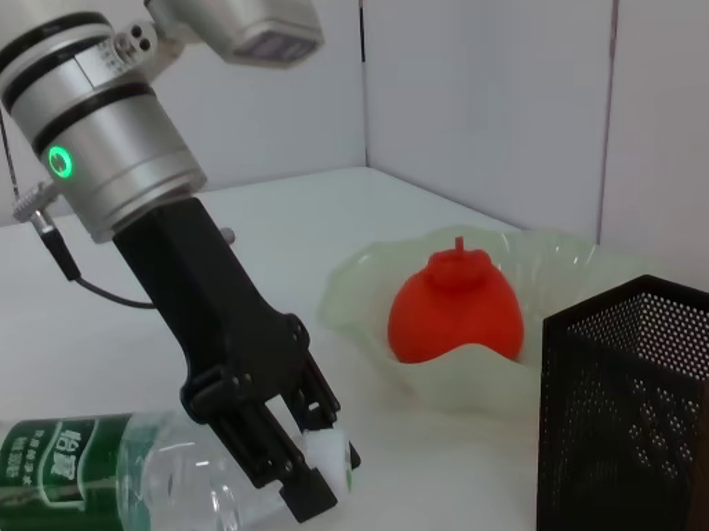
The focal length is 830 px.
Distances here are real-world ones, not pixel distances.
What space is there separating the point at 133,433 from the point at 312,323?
25.2 centimetres

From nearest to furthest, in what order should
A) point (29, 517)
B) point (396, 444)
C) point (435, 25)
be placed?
point (29, 517)
point (396, 444)
point (435, 25)

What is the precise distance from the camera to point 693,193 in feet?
1.969

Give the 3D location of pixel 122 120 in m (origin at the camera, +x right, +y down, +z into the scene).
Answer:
(-0.090, -0.056, 0.330)

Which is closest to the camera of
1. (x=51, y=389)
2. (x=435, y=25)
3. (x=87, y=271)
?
(x=51, y=389)

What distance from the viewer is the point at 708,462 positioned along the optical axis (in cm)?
31.0

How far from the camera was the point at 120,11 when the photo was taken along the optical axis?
2.842ft

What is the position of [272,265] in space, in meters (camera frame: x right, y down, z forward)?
(-0.071, 0.000, 0.725)

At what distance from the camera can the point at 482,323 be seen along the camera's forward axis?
1.654 feet

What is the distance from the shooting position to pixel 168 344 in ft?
1.932

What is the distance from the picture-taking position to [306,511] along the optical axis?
35.2cm

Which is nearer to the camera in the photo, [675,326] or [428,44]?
[675,326]

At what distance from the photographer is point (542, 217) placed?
0.757 metres

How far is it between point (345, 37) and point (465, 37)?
0.703 ft

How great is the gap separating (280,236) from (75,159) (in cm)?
47.3

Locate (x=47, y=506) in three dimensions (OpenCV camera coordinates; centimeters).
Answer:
(-13.1, 10.3, 35.8)

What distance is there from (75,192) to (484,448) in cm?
25.0

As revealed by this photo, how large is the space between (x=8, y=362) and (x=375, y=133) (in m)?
0.557

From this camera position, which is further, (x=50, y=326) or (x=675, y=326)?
(x=50, y=326)

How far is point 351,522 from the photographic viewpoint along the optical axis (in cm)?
39.7

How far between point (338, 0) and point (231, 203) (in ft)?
0.872

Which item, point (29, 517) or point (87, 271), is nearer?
point (29, 517)

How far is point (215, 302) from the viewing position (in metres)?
0.330
